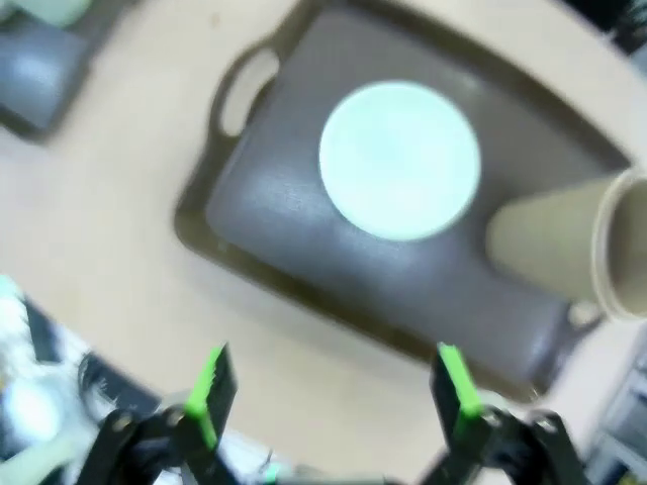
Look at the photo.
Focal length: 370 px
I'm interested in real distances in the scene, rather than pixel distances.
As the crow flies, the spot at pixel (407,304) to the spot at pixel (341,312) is 2 inches.
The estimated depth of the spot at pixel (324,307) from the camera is 12 inches.
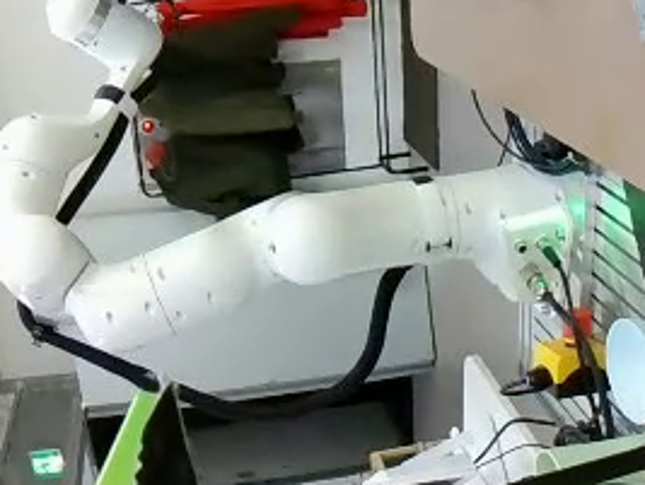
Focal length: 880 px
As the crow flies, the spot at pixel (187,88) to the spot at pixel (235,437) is 94 inches.
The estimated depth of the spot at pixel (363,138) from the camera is 182 inches.
